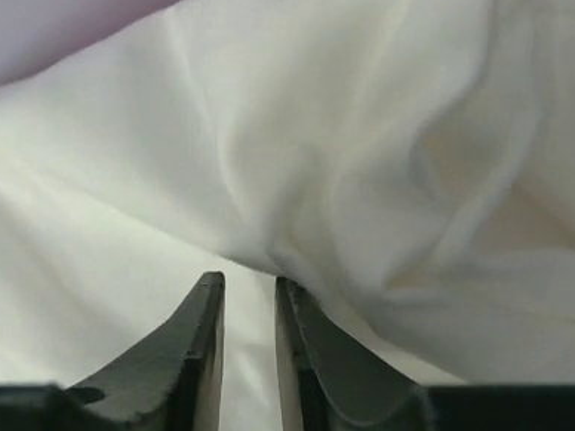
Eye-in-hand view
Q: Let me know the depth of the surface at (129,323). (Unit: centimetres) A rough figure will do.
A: 17 cm
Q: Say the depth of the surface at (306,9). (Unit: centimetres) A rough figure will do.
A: 15 cm
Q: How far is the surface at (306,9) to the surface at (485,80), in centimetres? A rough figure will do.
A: 5 cm
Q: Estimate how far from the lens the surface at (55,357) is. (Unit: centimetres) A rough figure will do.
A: 18 cm
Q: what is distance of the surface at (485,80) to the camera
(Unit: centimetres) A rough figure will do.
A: 14 cm
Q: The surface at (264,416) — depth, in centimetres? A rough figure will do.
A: 16 cm
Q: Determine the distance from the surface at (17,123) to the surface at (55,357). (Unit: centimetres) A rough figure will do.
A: 8 cm
